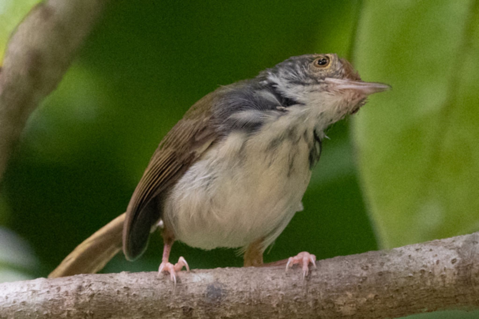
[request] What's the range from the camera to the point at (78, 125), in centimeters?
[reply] It's roughly 23.4 centimeters from the lens.
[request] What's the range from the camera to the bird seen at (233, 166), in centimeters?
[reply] It's roughly 17.8 centimeters from the lens.
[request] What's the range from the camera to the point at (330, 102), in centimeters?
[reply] It's roughly 17.6 centimeters from the lens.
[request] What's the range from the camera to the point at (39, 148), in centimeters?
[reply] It's roughly 23.1 centimeters from the lens.
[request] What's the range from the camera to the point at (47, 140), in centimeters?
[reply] It's roughly 23.2 centimeters from the lens.
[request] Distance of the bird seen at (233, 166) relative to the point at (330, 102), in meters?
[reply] approx 0.026 meters
